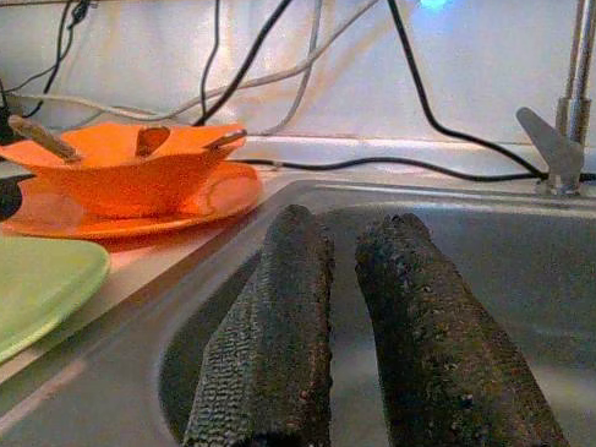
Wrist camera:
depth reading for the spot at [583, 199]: 42.7 cm
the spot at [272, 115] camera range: 55.9 cm
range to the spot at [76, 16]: 52.0 cm
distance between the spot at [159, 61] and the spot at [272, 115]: 15.7 cm
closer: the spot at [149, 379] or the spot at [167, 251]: the spot at [149, 379]
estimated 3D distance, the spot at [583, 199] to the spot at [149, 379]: 39.3 cm
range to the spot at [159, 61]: 58.6 cm
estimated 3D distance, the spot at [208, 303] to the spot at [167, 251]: 6.9 cm
